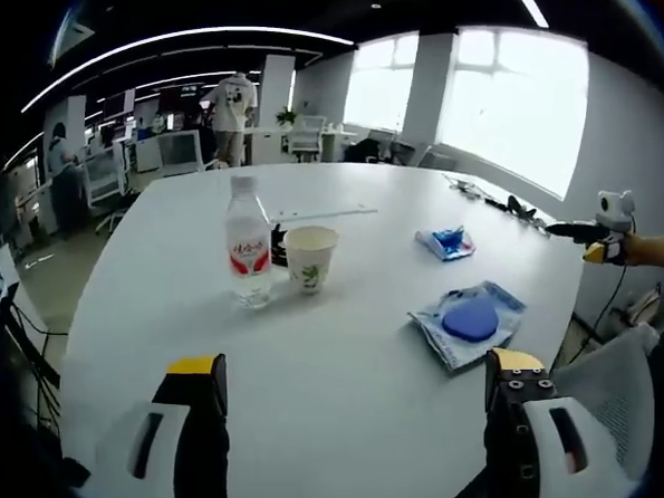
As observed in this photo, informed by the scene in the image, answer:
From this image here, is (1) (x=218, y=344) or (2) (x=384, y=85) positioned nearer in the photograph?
(1) (x=218, y=344)

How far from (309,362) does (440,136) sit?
3.020m

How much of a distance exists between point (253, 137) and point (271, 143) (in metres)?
0.263

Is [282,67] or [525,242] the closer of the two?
[525,242]

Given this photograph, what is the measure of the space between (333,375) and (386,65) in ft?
13.813

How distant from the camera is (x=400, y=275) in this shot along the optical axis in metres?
0.400

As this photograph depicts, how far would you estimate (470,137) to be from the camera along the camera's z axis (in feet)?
7.007

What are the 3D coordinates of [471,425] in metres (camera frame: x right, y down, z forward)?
(0.149, 0.194, 0.169)

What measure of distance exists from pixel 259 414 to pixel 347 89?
4.903 m

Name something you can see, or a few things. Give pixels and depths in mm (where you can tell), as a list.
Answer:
- paper cup (309, 259): 301 mm
- small blue packet (446, 242): 494 mm
- white strip (319, 214): 579 mm
- white table (338, 425): 180 mm
- clear water bottle (248, 254)

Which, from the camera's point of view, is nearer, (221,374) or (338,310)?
(221,374)

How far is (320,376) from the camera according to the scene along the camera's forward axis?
22.9cm

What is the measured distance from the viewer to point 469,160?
2166 mm

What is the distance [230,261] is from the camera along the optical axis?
0.260m

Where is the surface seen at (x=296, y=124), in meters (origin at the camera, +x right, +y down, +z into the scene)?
(-0.510, -1.694, 2.886)

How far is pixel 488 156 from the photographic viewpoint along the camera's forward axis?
78.86 inches

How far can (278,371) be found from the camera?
228 mm

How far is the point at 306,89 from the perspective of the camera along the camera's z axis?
5139 millimetres
